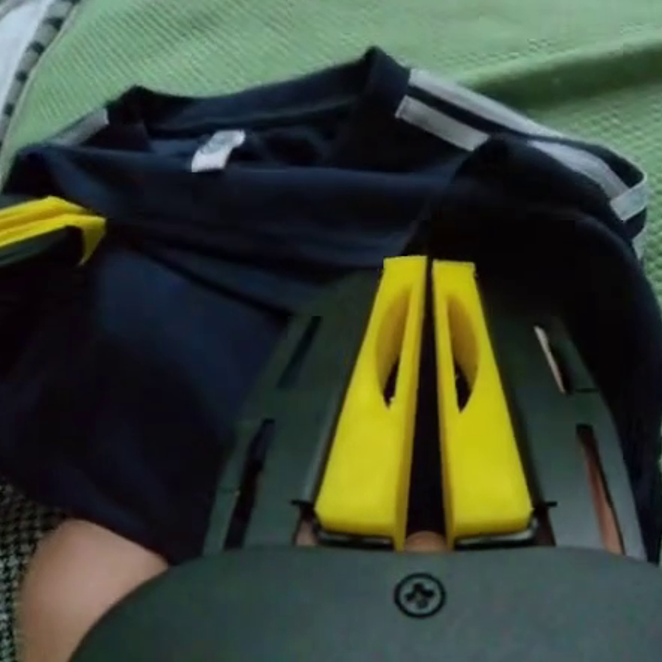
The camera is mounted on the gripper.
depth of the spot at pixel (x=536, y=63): 0.187 metres
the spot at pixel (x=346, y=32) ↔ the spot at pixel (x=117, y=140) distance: 0.171 metres
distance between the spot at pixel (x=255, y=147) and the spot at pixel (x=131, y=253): 0.101 metres
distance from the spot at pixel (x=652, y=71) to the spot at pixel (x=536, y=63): 0.076 metres
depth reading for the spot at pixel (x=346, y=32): 0.238 metres
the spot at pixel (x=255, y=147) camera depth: 0.225 metres
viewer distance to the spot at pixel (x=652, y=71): 0.166 metres
